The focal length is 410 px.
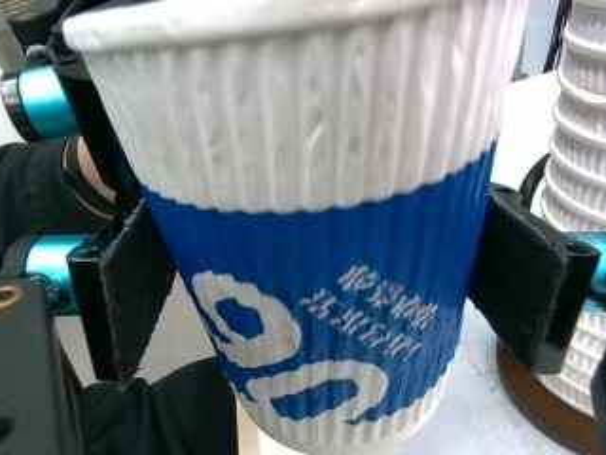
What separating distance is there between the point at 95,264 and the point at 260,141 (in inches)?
1.47

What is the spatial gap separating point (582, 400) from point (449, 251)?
19.4 centimetres

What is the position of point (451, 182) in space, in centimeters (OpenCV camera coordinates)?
(2.3, -0.7, 6.7)

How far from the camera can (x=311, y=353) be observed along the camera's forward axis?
0.078 meters

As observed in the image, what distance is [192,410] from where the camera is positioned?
0.384 metres

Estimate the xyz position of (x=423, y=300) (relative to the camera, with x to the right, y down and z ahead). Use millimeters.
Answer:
(22, 13, 77)

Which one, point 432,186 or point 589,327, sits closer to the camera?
point 432,186

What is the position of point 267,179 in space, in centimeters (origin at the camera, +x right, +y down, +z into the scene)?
(-0.5, -0.7, 6.0)

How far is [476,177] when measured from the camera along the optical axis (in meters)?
0.071

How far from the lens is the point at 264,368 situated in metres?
0.084

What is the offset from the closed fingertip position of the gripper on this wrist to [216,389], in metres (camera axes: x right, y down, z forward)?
(-0.088, 0.153, 0.288)

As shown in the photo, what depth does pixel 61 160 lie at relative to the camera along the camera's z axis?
239 mm

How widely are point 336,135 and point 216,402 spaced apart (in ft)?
1.270

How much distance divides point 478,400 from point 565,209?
12.7cm

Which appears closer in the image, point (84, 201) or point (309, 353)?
point (309, 353)

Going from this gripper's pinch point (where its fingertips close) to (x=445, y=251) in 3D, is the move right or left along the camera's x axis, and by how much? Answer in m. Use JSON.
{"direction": "right", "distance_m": 0.023}

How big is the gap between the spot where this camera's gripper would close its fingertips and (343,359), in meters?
0.039

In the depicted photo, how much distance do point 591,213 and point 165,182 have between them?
16.1cm

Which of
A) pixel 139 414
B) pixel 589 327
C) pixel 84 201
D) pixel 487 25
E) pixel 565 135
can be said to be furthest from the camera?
pixel 139 414

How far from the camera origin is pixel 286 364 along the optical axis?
0.081 metres

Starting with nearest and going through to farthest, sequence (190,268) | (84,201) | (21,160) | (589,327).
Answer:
1. (190,268)
2. (589,327)
3. (84,201)
4. (21,160)

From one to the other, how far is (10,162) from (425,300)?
0.304 m

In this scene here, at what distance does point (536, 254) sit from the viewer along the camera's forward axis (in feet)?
0.259

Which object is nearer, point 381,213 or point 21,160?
point 381,213

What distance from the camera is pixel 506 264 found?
88mm

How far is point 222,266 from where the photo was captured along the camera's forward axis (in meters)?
0.072

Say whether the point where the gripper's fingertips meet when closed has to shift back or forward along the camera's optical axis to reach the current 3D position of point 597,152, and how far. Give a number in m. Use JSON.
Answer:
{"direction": "forward", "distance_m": 0.038}
